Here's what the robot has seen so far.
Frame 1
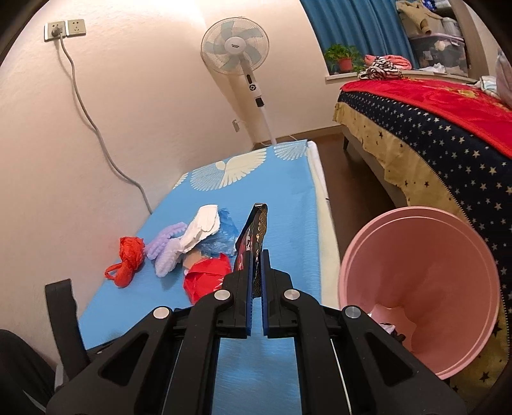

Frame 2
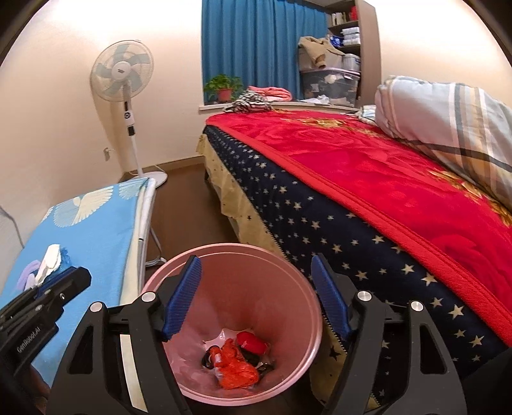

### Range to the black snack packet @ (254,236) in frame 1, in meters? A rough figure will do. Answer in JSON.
{"value_m": 0.13}

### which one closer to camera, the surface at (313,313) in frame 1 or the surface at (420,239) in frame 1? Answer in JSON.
{"value": "surface at (313,313) in frame 1"}

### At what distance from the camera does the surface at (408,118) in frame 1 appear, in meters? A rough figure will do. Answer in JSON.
{"value_m": 0.30}

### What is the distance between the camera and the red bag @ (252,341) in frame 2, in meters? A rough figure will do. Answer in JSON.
{"value_m": 0.38}

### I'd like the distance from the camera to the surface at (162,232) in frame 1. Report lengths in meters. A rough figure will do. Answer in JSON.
{"value_m": 0.33}

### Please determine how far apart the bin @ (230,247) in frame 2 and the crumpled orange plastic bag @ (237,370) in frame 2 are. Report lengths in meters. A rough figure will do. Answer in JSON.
{"value_m": 0.23}

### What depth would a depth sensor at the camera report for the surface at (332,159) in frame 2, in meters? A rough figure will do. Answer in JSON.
{"value_m": 0.28}

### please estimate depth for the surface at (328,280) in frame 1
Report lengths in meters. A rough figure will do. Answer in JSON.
{"value_m": 0.20}

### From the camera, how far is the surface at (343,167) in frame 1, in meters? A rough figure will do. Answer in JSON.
{"value_m": 1.09}

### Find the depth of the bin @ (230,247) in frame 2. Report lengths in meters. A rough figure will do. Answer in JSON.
{"value_m": 0.33}

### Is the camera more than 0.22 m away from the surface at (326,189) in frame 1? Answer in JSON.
{"value": true}

